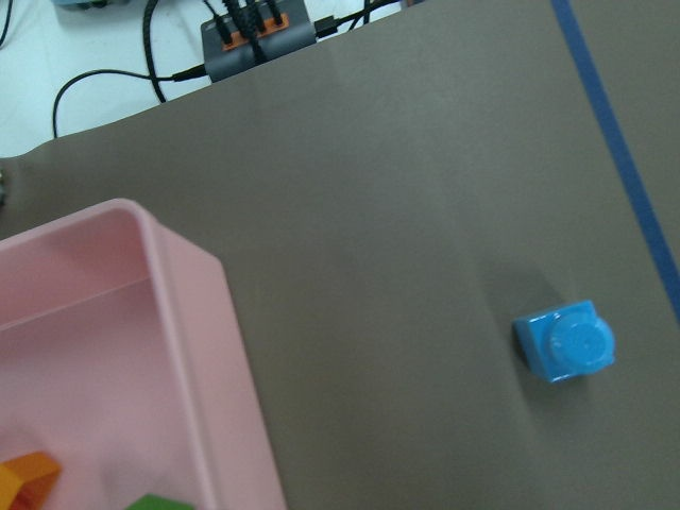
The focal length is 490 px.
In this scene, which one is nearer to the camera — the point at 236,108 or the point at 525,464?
the point at 525,464

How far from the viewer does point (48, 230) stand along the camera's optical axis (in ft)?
0.690

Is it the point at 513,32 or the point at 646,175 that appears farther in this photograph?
the point at 513,32

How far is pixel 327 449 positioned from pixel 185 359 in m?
0.120

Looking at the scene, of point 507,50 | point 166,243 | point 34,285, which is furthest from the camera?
point 507,50

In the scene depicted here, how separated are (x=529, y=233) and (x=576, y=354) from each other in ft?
0.276

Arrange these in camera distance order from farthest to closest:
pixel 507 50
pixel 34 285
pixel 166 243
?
pixel 507 50
pixel 34 285
pixel 166 243

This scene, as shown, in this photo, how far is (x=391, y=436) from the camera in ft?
0.907

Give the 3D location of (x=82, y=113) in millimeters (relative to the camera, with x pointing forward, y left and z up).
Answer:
(456, 241, 130)

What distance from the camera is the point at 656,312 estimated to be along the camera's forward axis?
0.876 ft

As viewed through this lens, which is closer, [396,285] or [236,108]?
[396,285]

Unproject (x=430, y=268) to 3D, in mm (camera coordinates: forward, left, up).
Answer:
(287, -52, -9)

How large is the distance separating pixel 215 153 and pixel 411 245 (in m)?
0.139

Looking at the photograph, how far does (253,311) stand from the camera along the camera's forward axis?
297mm

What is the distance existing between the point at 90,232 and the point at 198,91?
0.142m

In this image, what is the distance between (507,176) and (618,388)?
0.131 m

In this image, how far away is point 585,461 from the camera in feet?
0.857

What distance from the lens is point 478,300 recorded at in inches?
11.05

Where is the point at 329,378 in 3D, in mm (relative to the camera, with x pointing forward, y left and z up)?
(286, 7, -73)

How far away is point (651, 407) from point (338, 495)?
0.578 ft

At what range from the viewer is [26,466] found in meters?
0.282

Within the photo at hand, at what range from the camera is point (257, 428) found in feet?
0.891

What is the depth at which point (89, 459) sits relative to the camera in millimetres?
297
